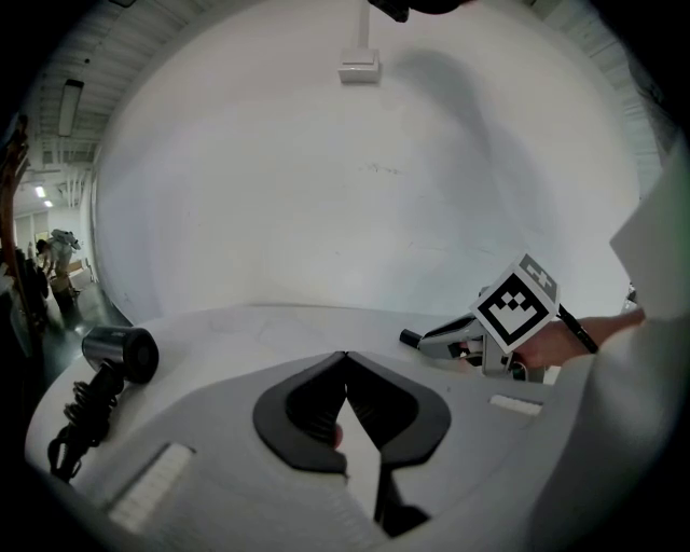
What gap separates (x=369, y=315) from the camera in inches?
13.95

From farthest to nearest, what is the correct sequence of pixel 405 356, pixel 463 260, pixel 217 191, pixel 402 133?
pixel 217 191, pixel 463 260, pixel 402 133, pixel 405 356

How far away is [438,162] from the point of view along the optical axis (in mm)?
275

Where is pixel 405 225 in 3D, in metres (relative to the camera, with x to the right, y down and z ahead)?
(0.129, -0.104, 0.323)

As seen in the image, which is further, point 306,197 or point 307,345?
point 306,197

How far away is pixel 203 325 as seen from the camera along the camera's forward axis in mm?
248

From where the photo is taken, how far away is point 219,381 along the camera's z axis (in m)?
0.16

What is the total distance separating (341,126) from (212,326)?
0.48 m

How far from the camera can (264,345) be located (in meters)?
0.23

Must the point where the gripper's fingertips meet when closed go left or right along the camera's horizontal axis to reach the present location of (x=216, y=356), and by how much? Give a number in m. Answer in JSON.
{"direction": "left", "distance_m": 0.202}

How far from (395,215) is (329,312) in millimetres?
253

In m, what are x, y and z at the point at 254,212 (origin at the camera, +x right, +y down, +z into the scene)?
(-0.221, -0.153, 0.357)

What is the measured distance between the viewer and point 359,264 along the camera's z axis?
0.36 m

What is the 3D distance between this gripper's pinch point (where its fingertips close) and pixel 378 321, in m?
0.24

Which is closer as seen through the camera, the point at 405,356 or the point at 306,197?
the point at 405,356

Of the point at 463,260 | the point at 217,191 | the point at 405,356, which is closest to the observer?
the point at 405,356

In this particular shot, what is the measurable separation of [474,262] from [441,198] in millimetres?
167

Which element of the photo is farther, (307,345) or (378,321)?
(378,321)

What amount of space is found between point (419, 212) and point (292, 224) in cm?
28.0

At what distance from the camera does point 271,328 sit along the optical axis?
0.28 metres

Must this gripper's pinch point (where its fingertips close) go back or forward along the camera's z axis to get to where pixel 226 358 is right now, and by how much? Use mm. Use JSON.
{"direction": "forward", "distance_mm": 84}

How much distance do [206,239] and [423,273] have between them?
0.60m

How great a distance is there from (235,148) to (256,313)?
1.402 ft

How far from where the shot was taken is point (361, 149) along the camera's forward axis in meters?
0.29

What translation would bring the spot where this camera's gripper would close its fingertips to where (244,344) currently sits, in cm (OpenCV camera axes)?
(-17.2, 6.1, 11.9)

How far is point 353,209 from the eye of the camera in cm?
32.8

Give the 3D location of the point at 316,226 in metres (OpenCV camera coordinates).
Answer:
(-0.063, -0.106, 0.348)
